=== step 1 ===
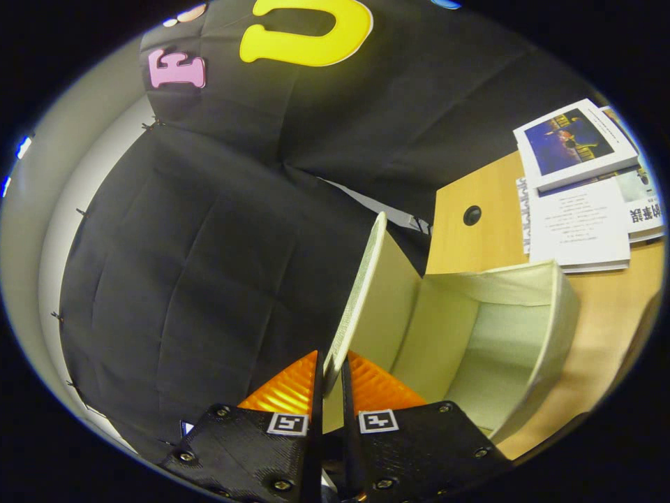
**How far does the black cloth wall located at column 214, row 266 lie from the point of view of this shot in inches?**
Close to 27.1 inches.

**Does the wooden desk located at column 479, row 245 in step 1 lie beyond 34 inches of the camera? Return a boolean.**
false

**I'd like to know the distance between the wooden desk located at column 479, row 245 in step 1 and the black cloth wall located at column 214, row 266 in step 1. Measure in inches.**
It's about 30.0 inches.

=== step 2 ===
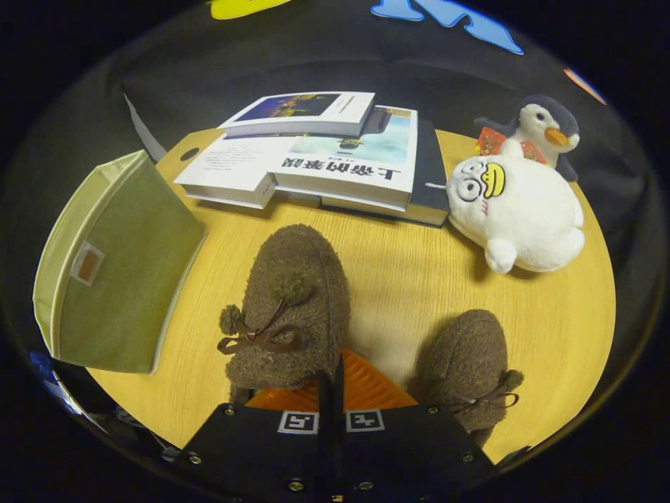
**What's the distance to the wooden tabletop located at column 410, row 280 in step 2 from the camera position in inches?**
Roughly 9.4 inches from the viewpoint.

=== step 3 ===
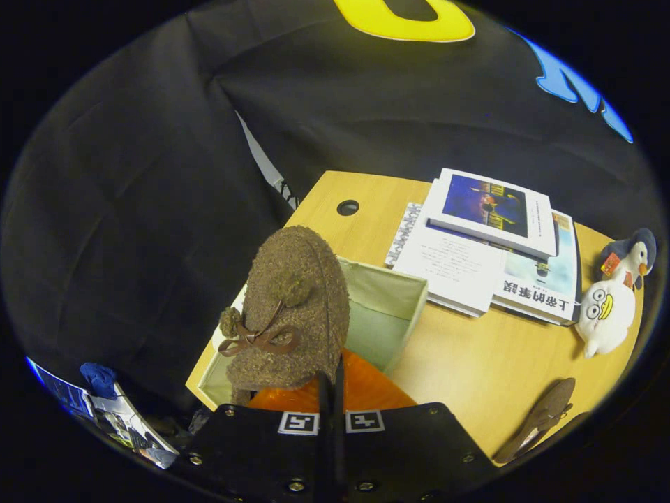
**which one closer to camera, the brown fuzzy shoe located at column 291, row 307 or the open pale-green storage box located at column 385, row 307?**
The brown fuzzy shoe, it seems.

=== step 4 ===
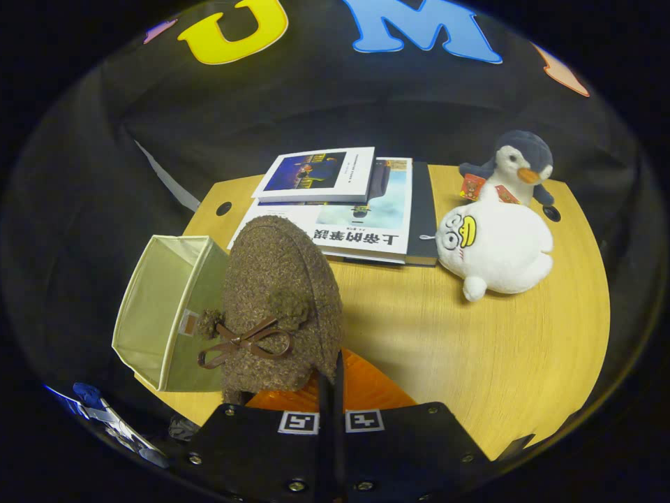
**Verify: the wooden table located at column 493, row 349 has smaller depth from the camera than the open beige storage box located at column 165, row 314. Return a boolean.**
true

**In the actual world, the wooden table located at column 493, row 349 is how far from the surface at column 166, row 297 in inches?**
approx 24.0 inches

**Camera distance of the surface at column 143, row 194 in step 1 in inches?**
Its depth is about 24.9 inches.

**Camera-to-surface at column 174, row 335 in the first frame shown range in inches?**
Roughly 22.4 inches from the viewpoint.

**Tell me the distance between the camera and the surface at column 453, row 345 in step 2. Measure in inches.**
5.9 inches, roughly.

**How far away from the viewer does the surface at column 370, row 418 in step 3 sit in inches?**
Somewhere near 2.3 inches.

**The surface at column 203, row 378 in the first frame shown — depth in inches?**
I'd say 21.9 inches.

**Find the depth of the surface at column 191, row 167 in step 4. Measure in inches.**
29.0 inches, roughly.

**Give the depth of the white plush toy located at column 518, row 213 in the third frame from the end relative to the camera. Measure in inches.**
The depth is 6.7 inches.

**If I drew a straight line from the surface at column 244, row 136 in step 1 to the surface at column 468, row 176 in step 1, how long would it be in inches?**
Looks like 31.4 inches.

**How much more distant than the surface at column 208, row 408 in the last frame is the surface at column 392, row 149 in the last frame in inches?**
The surface at column 392, row 149 in the last frame sits 10.9 inches further back.

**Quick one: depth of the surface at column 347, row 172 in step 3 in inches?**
About 28.0 inches.

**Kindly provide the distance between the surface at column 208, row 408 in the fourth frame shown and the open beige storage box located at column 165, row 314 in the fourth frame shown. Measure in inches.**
Roughly 9.4 inches in a straight line.

